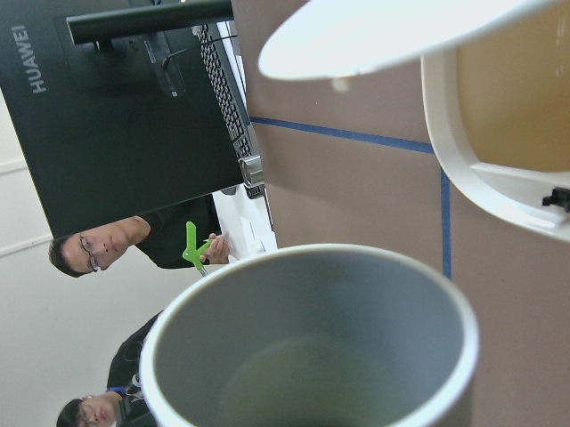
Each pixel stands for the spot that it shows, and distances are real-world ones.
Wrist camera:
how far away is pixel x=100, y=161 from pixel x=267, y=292 ~59.5 cm
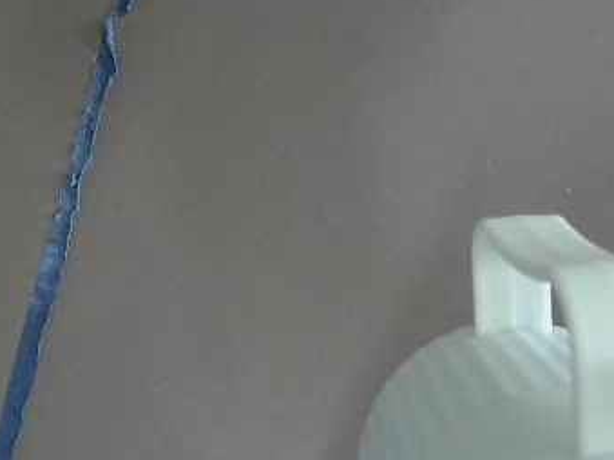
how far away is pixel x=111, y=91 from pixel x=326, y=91 ~8.7 cm
